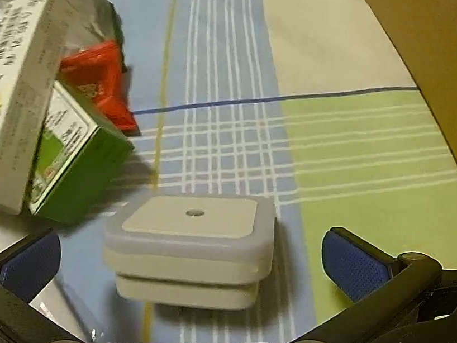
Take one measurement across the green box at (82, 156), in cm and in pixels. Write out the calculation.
Physical span ~ 4.4 cm
Opposite edges: (38, 145), (120, 167)
Apparent span = sqrt((120 - 38)**2 + (167 - 145)**2) = 85 px
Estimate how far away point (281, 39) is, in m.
0.29
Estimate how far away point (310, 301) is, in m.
0.17
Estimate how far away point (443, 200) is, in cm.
19.1
